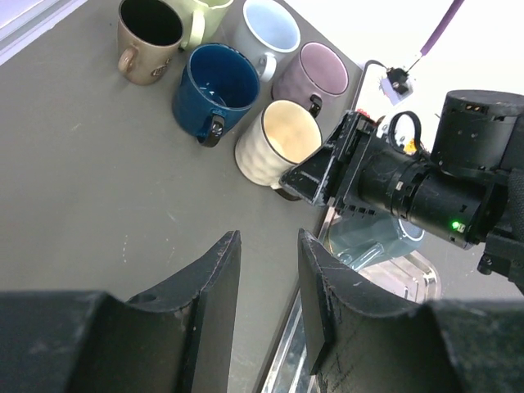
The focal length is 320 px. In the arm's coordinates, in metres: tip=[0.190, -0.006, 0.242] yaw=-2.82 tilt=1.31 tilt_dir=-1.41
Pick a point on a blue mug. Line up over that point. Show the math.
Blue mug: at (219, 88)
Where the gripper would land: (159, 289)
Gap right in the image ~ 0.037 m
Gap up in the image ~ 0.261 m
Image right, in the arm's axes = (cos(yaw), sin(yaw)) = (cos(-2.82), sin(-2.82)) = (-0.949, -0.316)
Image up, in the arm's axes = (-sin(yaw), cos(yaw)) = (0.316, -0.949)
Move = gap right * image right + gap up * image up = 0.037 * (-0.949, -0.316) + 0.261 * (0.316, -0.949) = (0.047, -0.259) m
Goal = tip + move = (0.190, -0.006) + (0.047, -0.259) = (0.237, -0.265) m
Length of the move = sqrt(0.047**2 + (-0.259)**2) = 0.263 m
Already lined up (within 0.02 m)? 0.263 >= 0.02, so no
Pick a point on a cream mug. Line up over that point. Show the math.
Cream mug: at (282, 137)
Where the gripper would land: (159, 289)
Gap right in the image ~ 0.132 m
Gap up in the image ~ 0.209 m
Image right, in the arm's axes = (cos(yaw), sin(yaw)) = (cos(-2.82), sin(-2.82)) = (-0.949, -0.316)
Image up, in the arm's axes = (-sin(yaw), cos(yaw)) = (0.316, -0.949)
Move = gap right * image right + gap up * image up = 0.132 * (-0.949, -0.316) + 0.209 * (0.316, -0.949) = (-0.059, -0.240) m
Goal = tip + move = (0.190, -0.006) + (-0.059, -0.240) = (0.131, -0.246) m
Length of the move = sqrt((-0.059)**2 + (-0.240)**2) = 0.247 m
Already lined up (within 0.02 m)? 0.247 >= 0.02, so no
